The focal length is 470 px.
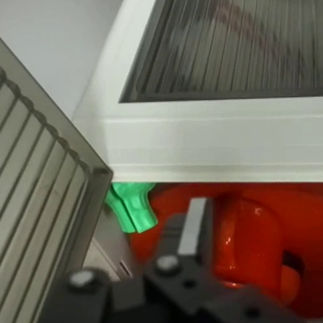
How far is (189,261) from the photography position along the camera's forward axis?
118mm

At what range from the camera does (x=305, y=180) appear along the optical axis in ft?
0.915

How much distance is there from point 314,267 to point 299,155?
6.76 inches

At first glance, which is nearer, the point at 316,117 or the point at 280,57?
the point at 316,117

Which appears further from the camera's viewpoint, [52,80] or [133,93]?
[52,80]

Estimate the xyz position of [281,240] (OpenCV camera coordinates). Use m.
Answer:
(0.095, 0.063, 0.368)

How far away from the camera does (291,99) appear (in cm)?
30.9

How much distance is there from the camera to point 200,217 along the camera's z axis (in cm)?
14.1

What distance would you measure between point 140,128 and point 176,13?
0.142m

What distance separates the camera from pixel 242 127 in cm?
30.9

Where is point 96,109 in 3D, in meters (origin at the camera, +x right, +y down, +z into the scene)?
(-0.046, -0.038, 0.365)

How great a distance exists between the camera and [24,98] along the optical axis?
0.909ft

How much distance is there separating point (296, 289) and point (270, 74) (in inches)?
7.59

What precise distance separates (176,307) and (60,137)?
0.208 meters

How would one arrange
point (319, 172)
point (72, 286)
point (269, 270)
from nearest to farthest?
point (72, 286), point (319, 172), point (269, 270)

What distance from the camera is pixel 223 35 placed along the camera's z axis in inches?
15.18

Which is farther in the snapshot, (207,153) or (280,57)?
(280,57)

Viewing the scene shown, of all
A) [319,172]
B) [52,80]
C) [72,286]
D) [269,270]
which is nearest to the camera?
[72,286]

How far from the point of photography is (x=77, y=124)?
36.2 centimetres

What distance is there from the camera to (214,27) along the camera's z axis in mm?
397

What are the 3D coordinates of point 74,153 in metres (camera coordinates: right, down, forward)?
(-0.052, -0.005, 0.306)

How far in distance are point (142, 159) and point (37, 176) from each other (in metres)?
0.069

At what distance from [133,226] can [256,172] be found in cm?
11.3
